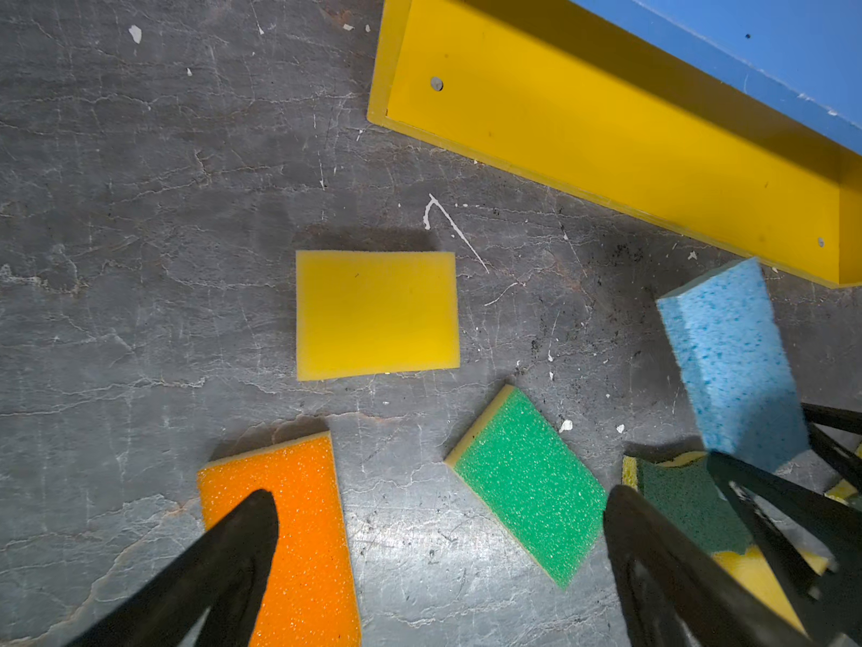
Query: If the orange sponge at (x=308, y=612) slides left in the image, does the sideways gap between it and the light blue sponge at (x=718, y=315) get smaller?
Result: no
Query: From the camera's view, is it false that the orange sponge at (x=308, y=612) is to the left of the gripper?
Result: no
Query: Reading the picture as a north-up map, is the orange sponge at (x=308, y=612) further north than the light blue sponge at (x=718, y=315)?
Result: no
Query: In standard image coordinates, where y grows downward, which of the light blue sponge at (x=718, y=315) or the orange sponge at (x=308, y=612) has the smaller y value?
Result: the light blue sponge
